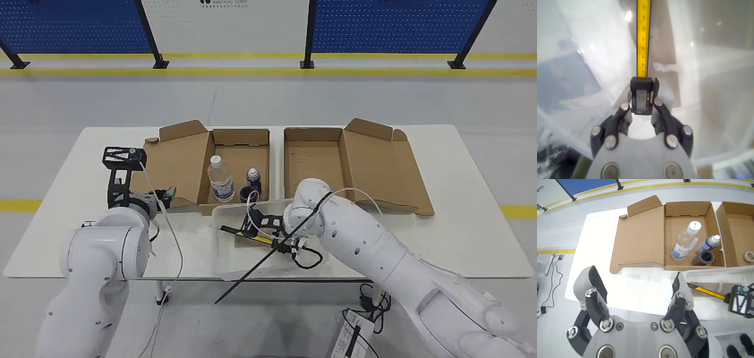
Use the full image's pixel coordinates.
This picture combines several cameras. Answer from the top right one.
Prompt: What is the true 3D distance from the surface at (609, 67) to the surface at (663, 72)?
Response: 9.5 cm

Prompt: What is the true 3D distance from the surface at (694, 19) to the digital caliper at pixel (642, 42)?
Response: 8.3 cm

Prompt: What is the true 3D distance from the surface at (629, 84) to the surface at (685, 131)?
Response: 8.8 cm

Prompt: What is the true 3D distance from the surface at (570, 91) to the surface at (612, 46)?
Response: 13.8 cm

